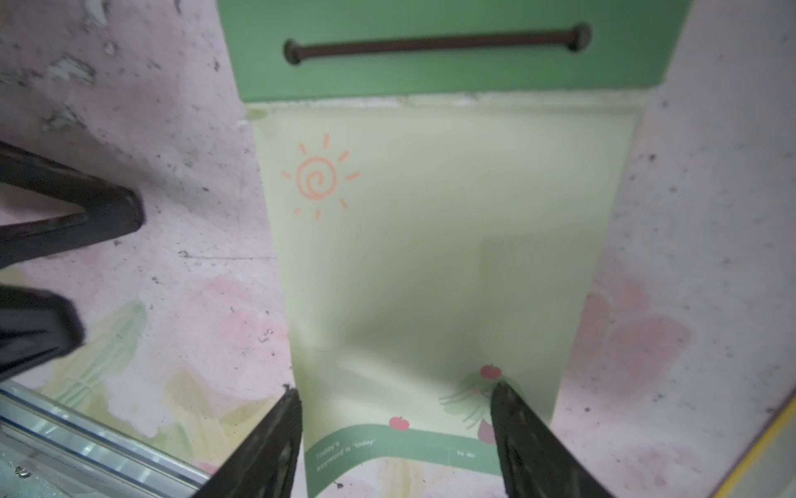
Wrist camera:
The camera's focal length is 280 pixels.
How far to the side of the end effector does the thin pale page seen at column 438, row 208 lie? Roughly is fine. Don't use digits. Eleven millimetres to the right
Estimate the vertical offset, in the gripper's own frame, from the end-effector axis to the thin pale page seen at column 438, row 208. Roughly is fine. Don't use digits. Sixty-three millimetres up
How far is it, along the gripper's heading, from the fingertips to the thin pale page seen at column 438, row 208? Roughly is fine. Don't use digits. Eight millimetres
